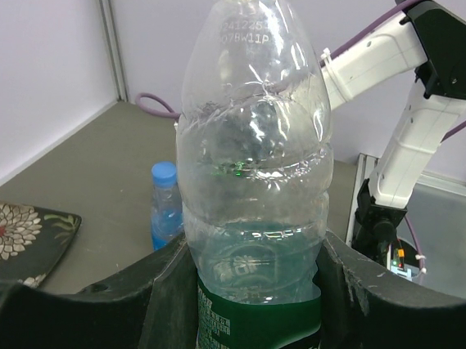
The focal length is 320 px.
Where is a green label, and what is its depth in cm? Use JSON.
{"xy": [254, 344], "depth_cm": 10.1}
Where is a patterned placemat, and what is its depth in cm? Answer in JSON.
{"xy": [30, 238], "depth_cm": 56.1}
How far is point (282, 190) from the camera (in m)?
0.096
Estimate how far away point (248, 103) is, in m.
0.094
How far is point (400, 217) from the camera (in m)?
0.518
